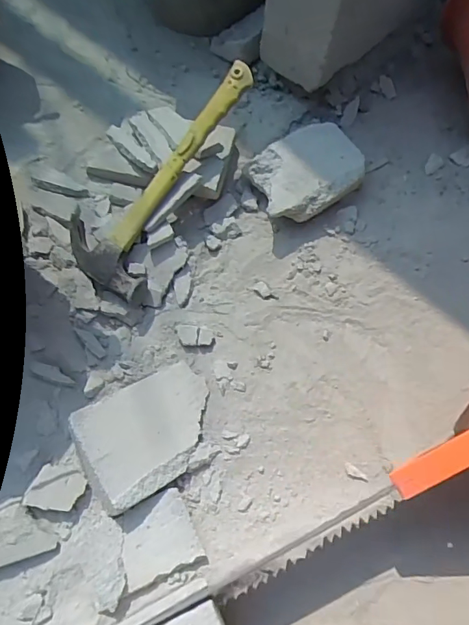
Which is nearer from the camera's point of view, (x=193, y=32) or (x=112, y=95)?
(x=112, y=95)

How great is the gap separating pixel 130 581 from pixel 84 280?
11.32 inches

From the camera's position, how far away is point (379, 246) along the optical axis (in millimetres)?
576

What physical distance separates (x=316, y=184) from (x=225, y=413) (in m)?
0.28

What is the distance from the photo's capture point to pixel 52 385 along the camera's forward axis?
0.47 m

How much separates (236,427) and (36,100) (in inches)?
19.24

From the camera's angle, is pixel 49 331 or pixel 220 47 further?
pixel 220 47

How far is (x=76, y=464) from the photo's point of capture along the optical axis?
0.45m

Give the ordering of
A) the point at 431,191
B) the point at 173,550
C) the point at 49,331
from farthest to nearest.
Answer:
the point at 431,191 > the point at 49,331 > the point at 173,550

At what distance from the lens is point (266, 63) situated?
624 millimetres

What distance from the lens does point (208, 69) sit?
652mm

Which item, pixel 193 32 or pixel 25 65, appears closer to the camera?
pixel 25 65

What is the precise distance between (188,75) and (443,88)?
0.36 meters

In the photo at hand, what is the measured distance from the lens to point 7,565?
41.4 centimetres

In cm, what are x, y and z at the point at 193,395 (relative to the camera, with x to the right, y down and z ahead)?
(-4.1, 8.5, 48.4)

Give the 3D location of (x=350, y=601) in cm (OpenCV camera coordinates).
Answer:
(10.5, 26.1, 42.9)

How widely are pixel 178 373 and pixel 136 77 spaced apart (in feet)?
1.36

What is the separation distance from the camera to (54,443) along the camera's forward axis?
46.3 cm

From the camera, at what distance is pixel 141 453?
1.443 ft

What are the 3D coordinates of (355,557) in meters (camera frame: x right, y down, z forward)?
(0.114, 0.229, 0.446)

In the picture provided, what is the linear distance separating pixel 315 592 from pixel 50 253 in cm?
42.8

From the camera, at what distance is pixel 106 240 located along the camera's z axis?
0.50 m

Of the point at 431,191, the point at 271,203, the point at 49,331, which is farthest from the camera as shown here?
the point at 431,191
